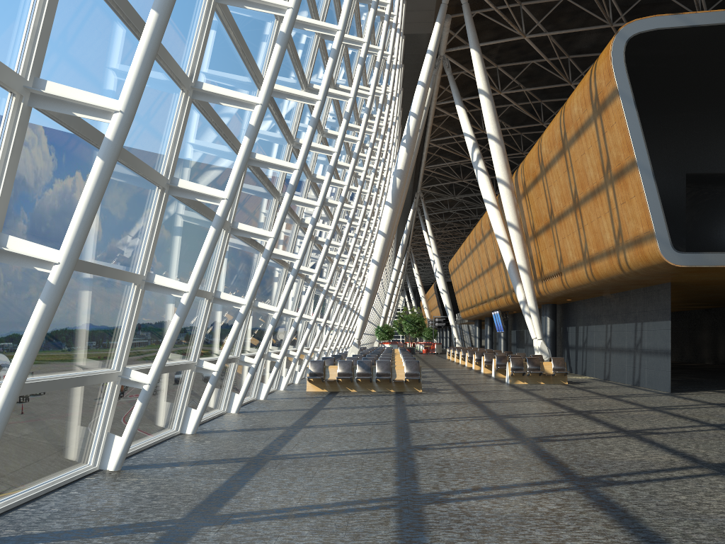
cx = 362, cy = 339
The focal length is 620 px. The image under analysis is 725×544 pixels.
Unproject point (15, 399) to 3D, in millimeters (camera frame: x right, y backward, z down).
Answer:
(-2438, -4381, 416)

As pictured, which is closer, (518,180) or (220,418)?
(220,418)

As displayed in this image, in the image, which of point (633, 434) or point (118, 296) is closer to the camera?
point (118, 296)

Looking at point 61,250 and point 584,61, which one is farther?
point 584,61

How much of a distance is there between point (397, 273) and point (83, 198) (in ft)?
174

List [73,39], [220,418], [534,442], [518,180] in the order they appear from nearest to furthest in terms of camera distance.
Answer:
[73,39] < [534,442] < [220,418] < [518,180]

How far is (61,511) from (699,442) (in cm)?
831

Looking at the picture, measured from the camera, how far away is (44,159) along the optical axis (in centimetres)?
485

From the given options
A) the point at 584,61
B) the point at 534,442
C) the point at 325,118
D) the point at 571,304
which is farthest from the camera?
the point at 584,61

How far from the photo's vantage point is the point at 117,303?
6733mm

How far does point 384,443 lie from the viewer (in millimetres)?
8943

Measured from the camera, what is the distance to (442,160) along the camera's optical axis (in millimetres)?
54609

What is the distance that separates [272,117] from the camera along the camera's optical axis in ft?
35.3

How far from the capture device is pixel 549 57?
3588cm

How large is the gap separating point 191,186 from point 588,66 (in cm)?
3727

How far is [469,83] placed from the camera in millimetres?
38173

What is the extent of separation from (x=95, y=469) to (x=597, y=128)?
13.6 m

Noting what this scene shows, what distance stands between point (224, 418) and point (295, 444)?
131 inches

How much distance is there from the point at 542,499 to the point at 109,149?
4.67m

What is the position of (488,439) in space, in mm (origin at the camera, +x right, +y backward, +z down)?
(1865, -9261, 1479)

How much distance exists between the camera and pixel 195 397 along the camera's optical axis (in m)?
10.4

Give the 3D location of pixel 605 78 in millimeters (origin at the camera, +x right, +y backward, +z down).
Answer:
(5448, -13983, -5856)

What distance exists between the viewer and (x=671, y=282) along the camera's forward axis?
17.3 m
